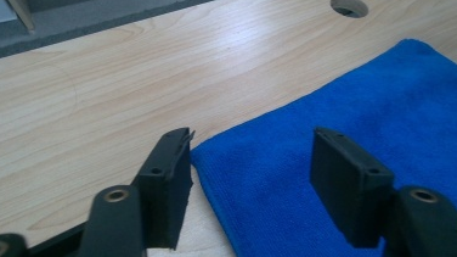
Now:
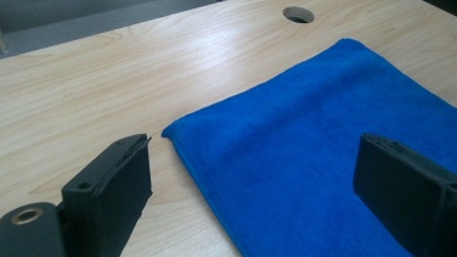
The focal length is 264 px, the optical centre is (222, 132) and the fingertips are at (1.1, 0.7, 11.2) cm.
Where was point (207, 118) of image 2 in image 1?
[239, 141]
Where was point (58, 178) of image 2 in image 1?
[62, 210]
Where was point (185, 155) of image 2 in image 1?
[212, 192]
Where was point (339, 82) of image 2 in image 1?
[403, 97]
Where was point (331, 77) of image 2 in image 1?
[392, 90]
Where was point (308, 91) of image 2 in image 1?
[363, 108]
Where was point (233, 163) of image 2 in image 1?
[271, 203]
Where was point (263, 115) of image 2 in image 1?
[307, 139]
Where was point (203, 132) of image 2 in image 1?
[235, 160]
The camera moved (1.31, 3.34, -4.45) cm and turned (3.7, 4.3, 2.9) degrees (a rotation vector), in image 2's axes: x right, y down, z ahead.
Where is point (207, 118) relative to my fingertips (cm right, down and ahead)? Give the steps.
In image 1: (239, 141)
Lens distortion: small
With the camera's turn undone = (239, 141) rotated by (-3.7, -4.3, -2.9) degrees = (220, 158)
Disparity in y = 158 - 118 = 40 px
Pixels from centre = 158 - 132 = 26 px
Depth = (focal length * move down - pixels from centre * move ahead) / disparity = (264 * 3.34 - 26 * (-4.45)) / 40 = (881.76 - (-115.7)) / 40 = 997.46 / 40 = 24.9 cm
Right of the camera = (x - centre x) * depth / focal length = (207 - 222) * 24.9 / 264 = -1.4 cm
Down from the camera = (y - centre y) * depth / focal length = (118 - 132) * 24.9 / 264 = -1.3 cm
Offset = (right, down, depth) - fingertips = (-1.4, -1.3, 24.9) - (1.1, 0.7, 11.2) = (-2.5, -2.0, 13.7) cm
Is that point where the fingertips would close? no
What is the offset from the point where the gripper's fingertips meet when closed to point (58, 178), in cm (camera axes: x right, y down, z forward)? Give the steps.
In image 1: (62, 210)
Lens distortion: small
With the camera's turn undone = (62, 210) rotated by (-3.7, -4.3, -2.9) degrees = (34, 243)
Disparity in y = 243 - 178 = 65 px
Pixels from centre = 243 - 132 = 111 px
Depth = (focal length * move down - pixels from centre * move ahead) / disparity = (264 * 3.34 - 111 * (-4.45)) / 65 = (881.76 - (-493.95)) / 65 = 1375.71 / 65 = 21.2 cm
Right of the camera ≈ -13.3 cm
Down from the camera ≈ 3.8 cm
Offset = (right, down, depth) - fingertips = (-13.3, 3.8, 21.2) - (1.1, 0.7, 11.2) = (-14.4, 3.1, 10.0) cm
Is that point where the fingertips would close? no
